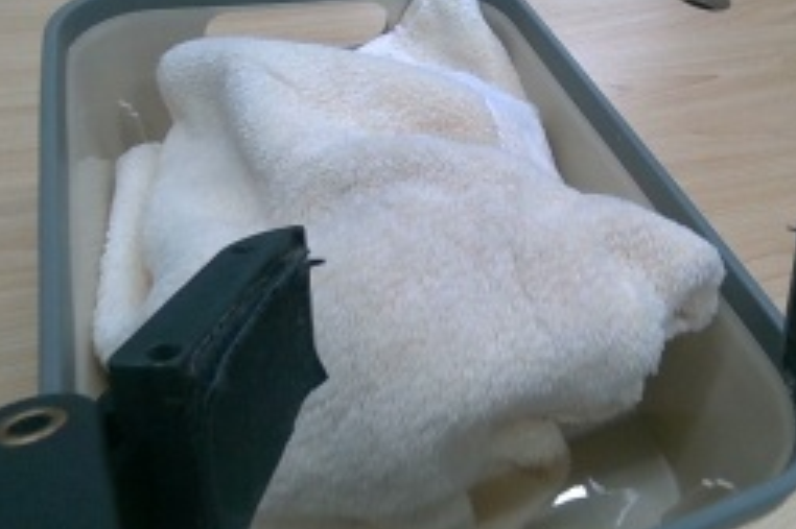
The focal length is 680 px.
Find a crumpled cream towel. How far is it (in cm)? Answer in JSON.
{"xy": [443, 277], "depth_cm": 16.7}
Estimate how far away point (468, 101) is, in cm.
24.6
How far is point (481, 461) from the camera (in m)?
0.170
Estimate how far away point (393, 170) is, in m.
0.190
